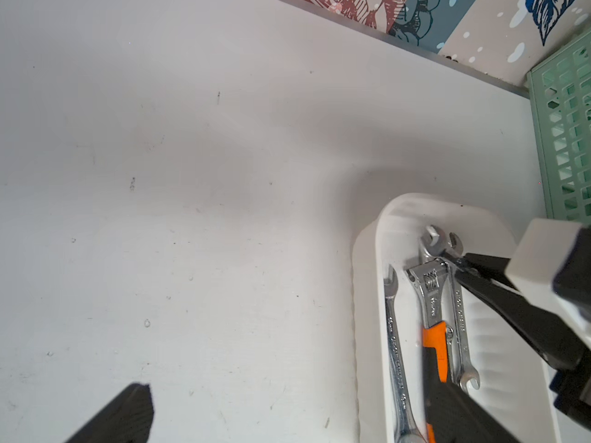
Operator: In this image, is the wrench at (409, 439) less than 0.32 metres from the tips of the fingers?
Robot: yep
